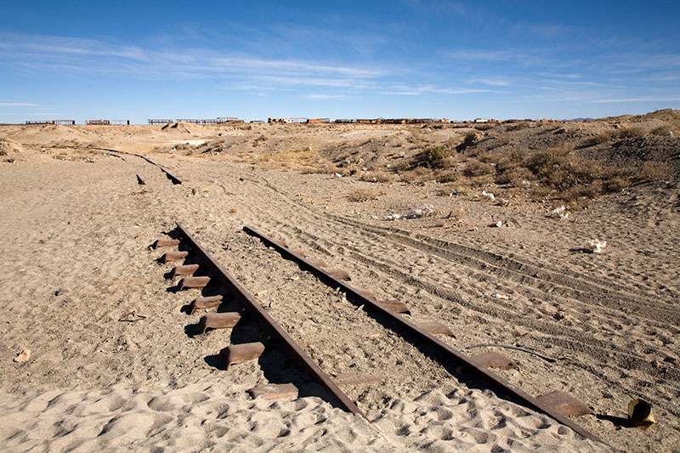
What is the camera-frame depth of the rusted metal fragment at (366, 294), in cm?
625.4
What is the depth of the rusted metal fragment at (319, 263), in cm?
778.1
